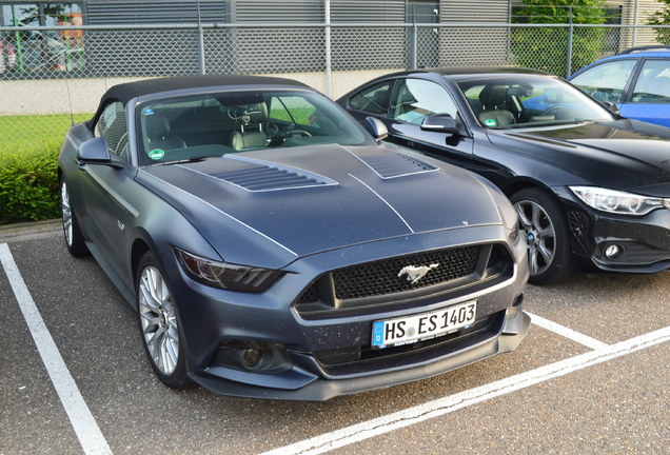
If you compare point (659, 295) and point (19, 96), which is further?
point (19, 96)

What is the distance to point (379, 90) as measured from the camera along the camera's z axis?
22.0 feet

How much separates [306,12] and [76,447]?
18.5 meters

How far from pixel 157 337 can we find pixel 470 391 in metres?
1.55

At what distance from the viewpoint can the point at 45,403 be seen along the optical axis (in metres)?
3.37

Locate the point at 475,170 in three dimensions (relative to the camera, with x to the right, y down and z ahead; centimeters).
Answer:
(106, -43, 532)

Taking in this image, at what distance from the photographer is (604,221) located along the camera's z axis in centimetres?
441

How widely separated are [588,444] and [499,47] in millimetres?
19781

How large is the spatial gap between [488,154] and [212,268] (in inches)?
114

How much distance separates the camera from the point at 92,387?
3510 mm

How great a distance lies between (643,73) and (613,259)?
3501mm

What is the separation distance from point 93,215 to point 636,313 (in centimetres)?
351

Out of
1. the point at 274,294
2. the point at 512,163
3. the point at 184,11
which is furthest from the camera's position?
the point at 184,11

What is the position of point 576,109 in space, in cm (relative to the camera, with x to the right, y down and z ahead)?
(201, -99, 588)

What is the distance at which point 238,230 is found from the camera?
3068 mm

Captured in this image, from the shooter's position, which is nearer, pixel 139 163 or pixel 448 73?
pixel 139 163

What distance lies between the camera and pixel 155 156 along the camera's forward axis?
4.03 m

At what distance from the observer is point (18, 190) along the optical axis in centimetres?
678

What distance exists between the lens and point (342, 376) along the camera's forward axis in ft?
9.61

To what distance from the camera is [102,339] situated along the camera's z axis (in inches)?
161

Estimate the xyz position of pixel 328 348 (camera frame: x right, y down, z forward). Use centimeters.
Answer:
(-3, 49, 289)

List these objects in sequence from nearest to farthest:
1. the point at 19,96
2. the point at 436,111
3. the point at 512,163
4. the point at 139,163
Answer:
1. the point at 139,163
2. the point at 512,163
3. the point at 436,111
4. the point at 19,96

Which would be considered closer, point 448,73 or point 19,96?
point 448,73
